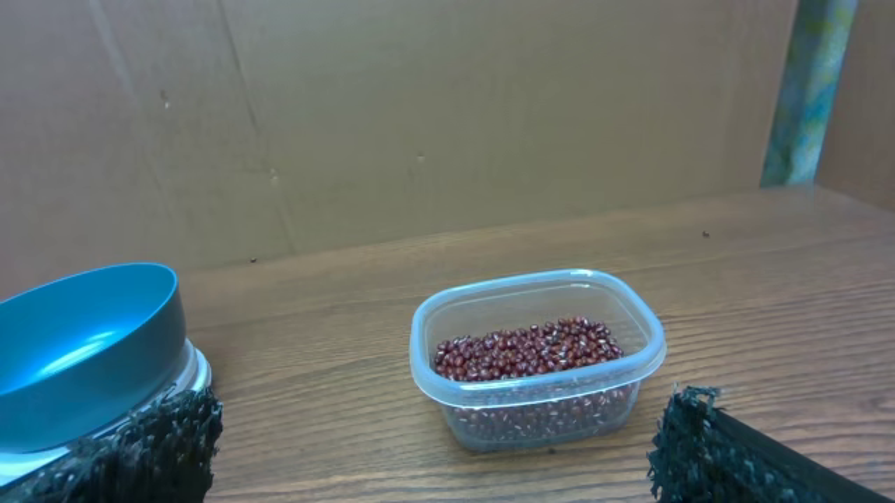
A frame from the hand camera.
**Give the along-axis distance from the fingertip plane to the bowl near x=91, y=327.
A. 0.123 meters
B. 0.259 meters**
B. 0.259 meters

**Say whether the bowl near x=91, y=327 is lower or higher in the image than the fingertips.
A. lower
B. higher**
B. higher

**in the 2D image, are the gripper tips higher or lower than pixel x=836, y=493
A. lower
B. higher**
B. higher

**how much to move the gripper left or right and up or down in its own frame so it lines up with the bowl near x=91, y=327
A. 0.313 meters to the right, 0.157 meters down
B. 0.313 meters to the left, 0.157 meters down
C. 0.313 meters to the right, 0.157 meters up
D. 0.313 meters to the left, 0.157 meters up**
B. 0.313 meters to the left, 0.157 meters down

